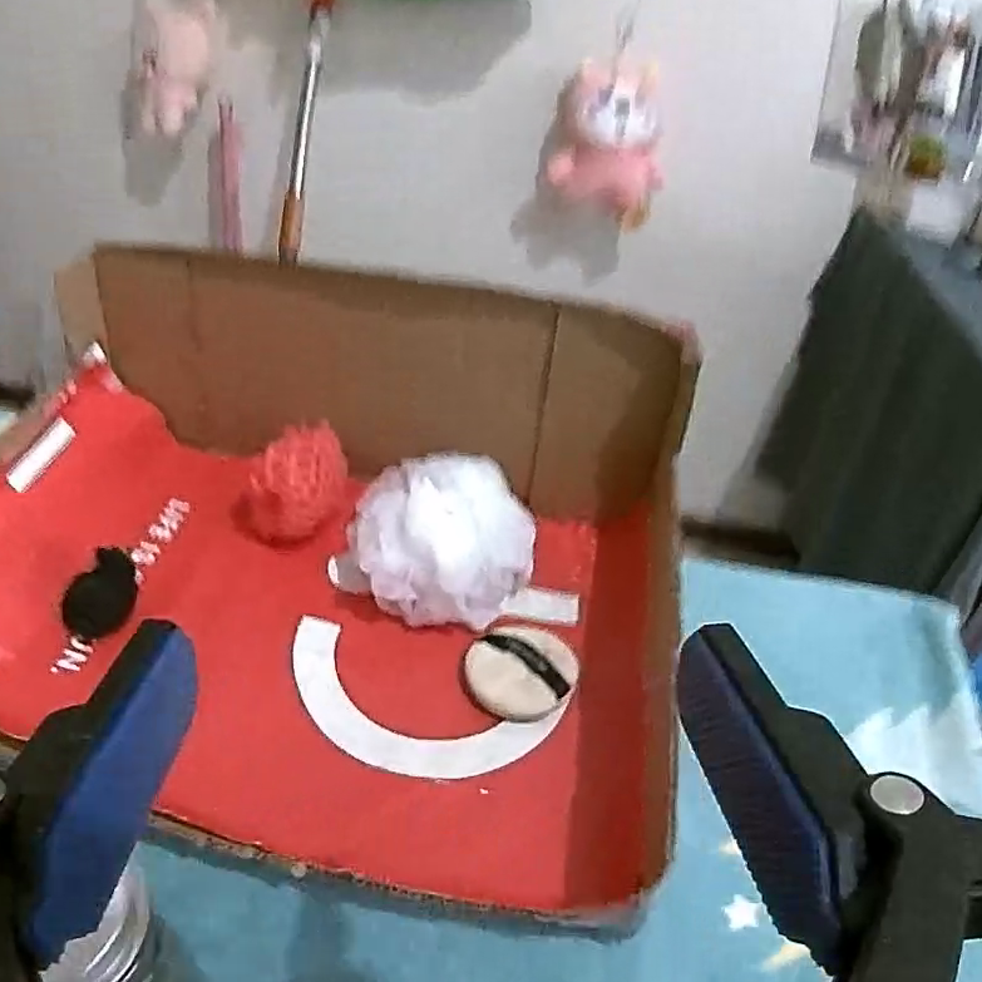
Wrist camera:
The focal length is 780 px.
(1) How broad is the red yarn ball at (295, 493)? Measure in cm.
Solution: Around 6.6 centimetres.
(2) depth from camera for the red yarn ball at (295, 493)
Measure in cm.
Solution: Around 39.2 centimetres.
